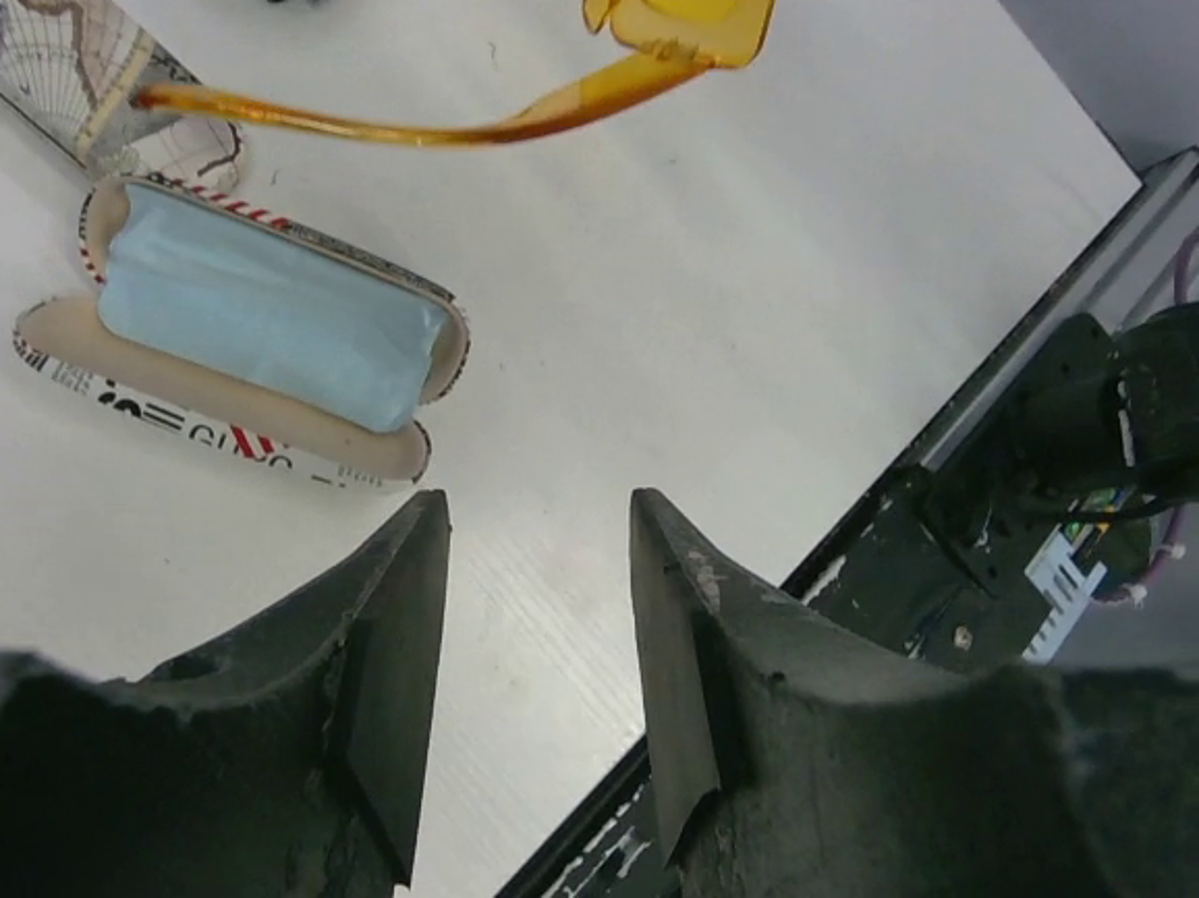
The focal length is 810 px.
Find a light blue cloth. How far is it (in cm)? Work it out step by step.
Position in the image: (210, 291)
Opposite edges: (111, 252), (428, 371)
Size in pixels = √((428 − 111)² + (371 − 252)²) = 339 px
True size ≈ 13.4 cm
Distance = focal length × true size / size in pixels = 810 × 13.4 / 339 = 32.0 cm
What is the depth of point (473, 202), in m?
0.40
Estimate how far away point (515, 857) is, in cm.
33.5
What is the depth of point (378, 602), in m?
0.09
